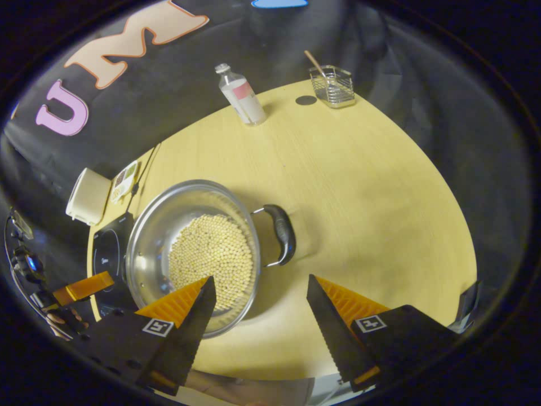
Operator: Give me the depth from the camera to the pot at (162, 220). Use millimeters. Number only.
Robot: 303
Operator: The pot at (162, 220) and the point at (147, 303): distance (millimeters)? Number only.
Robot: 188
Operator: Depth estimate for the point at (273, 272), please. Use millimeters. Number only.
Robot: 252
